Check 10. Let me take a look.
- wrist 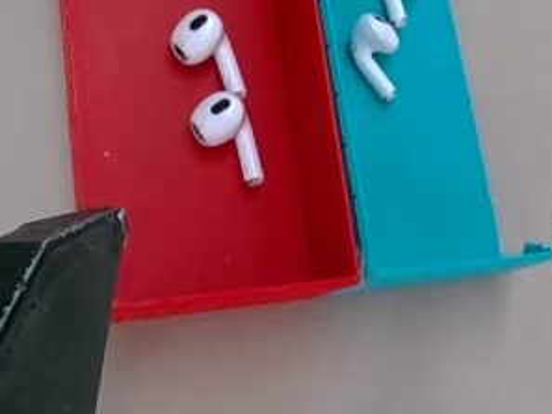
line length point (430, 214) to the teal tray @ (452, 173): 2.0 centimetres.
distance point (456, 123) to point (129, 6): 12.5 centimetres.
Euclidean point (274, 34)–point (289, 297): 9.5 centimetres.
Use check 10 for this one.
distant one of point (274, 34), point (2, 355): Point (274, 34).
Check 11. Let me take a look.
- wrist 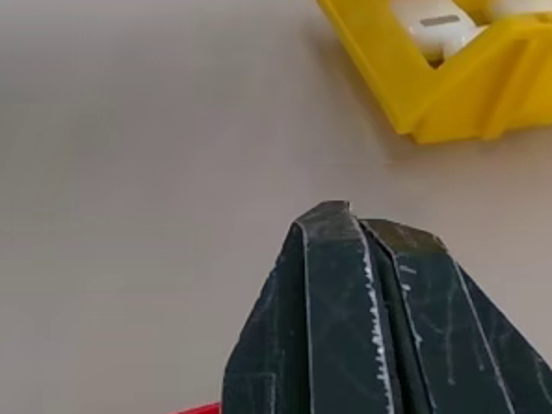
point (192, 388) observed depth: 24.7 centimetres.
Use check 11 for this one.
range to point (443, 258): 7.6 centimetres.
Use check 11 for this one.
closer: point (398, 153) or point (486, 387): Point (486, 387).
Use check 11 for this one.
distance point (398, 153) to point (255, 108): 7.0 centimetres.
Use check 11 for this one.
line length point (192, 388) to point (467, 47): 18.0 centimetres.
